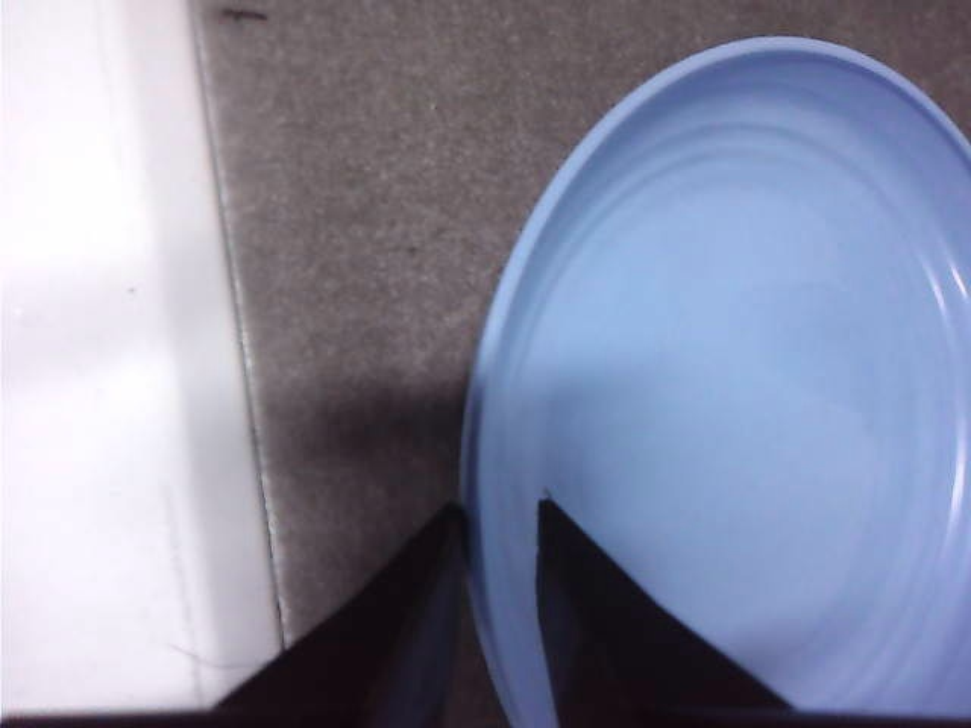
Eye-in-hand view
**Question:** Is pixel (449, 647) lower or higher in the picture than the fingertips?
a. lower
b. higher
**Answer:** a. lower

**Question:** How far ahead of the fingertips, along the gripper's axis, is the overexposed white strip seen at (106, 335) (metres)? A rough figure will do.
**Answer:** 0.02 metres.

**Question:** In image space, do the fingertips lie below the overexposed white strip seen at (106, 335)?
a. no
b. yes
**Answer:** b. yes

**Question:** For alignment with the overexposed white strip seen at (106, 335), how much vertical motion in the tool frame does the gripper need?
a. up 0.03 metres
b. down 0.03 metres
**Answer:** a. up 0.03 metres

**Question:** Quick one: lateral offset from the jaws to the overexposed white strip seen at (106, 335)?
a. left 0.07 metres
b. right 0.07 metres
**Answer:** a. left 0.07 metres

